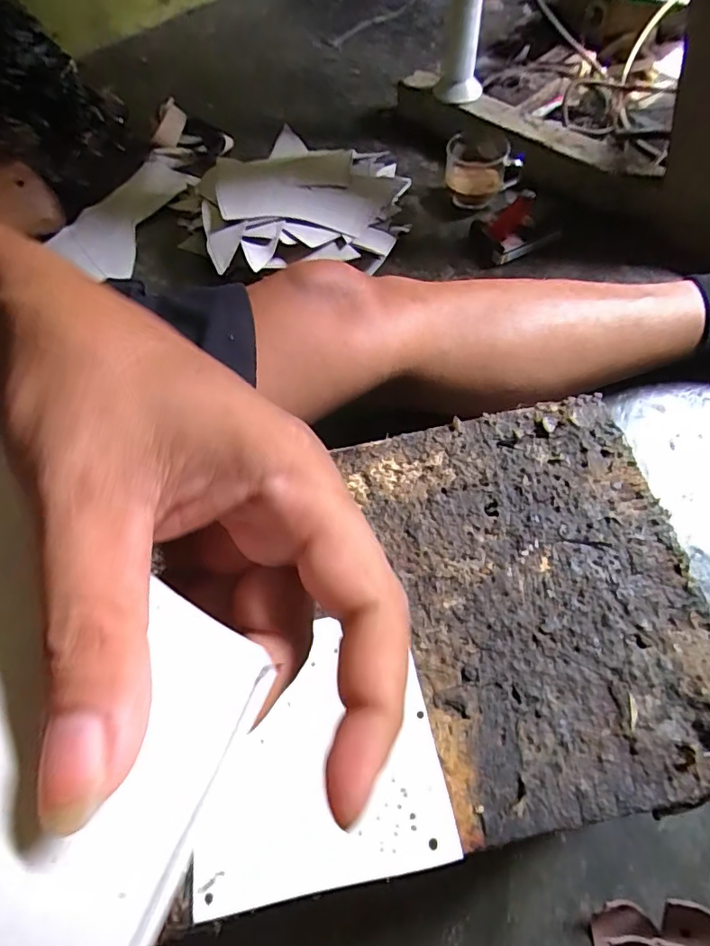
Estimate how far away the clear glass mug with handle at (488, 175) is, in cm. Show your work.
Edges: (445, 166), (523, 166)
True size ≈ 9.7 cm
Apparent size = 523 - 445 = 78 px
Focal length ≈ 520 px
Distance = focal length * true size / apparent size = 520 * 9.7 / 78 = 64.7 cm
